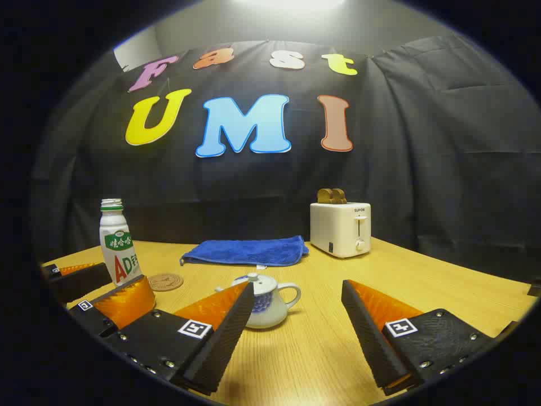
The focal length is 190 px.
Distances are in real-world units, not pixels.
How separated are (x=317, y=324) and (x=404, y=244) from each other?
63.3 cm

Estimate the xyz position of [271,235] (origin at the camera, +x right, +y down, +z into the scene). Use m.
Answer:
(0.002, 0.136, 0.648)

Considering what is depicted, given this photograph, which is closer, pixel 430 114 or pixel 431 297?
pixel 431 297

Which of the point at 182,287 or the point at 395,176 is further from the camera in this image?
the point at 395,176

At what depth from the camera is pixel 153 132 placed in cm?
64.3

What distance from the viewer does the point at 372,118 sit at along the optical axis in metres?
0.58

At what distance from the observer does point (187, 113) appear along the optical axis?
632 millimetres

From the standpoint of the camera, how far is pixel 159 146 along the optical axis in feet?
2.13

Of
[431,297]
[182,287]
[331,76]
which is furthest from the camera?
[331,76]

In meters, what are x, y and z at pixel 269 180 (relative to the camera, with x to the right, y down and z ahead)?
(-0.006, -0.088, 0.624)

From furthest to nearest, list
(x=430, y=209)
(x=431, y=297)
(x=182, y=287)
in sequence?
(x=430, y=209) > (x=182, y=287) > (x=431, y=297)

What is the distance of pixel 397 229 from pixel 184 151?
0.93 meters

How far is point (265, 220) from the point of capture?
643mm

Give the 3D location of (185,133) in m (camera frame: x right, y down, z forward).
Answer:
(-0.363, -0.322, 0.642)

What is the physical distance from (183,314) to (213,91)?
0.85 m

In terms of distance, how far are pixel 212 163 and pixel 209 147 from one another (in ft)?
0.24

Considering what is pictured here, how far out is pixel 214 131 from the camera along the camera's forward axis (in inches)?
24.31

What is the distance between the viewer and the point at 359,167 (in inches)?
24.16

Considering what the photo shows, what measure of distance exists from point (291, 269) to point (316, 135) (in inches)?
20.54

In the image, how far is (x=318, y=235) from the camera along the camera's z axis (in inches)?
20.45

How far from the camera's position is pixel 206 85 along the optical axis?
619 mm

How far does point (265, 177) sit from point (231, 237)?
0.913 feet
